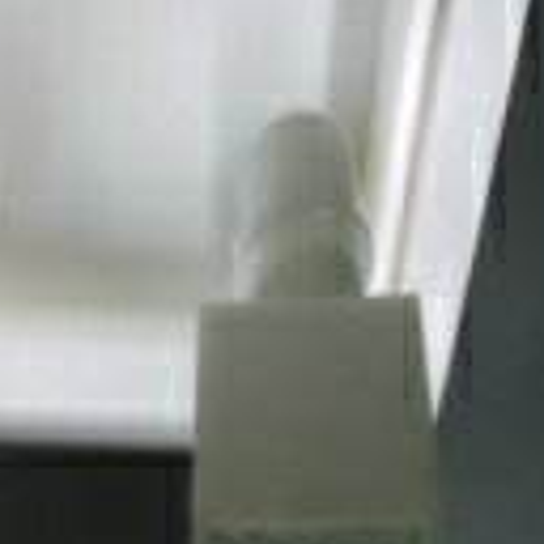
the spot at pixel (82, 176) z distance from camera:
0.214 metres
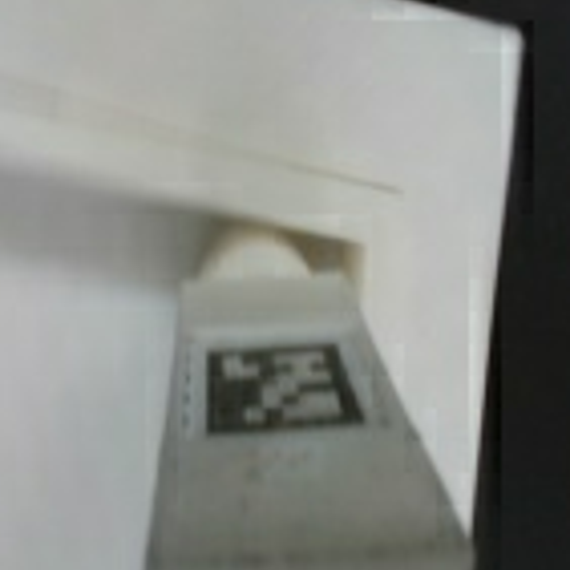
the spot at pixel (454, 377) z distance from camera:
0.134 metres
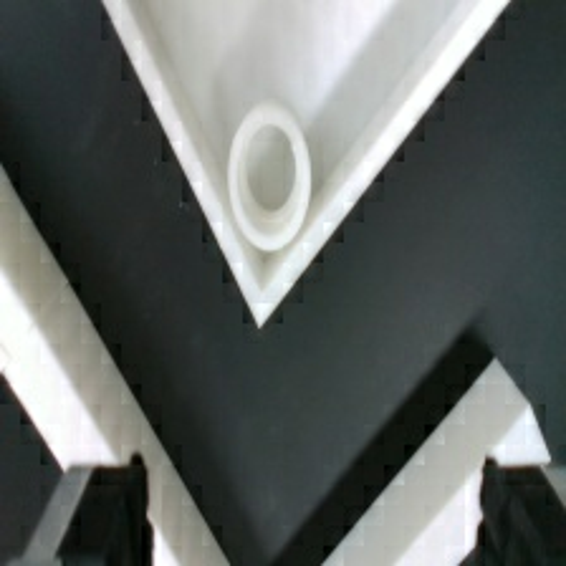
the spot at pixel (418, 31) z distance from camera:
0.173 metres
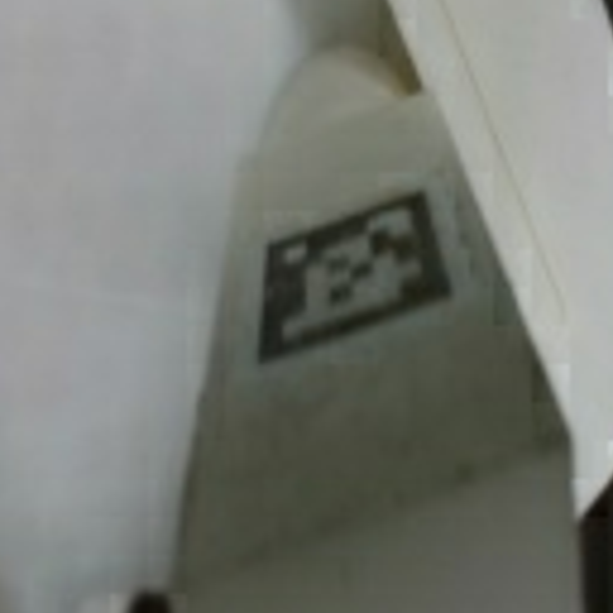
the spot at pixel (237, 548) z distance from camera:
0.062 metres
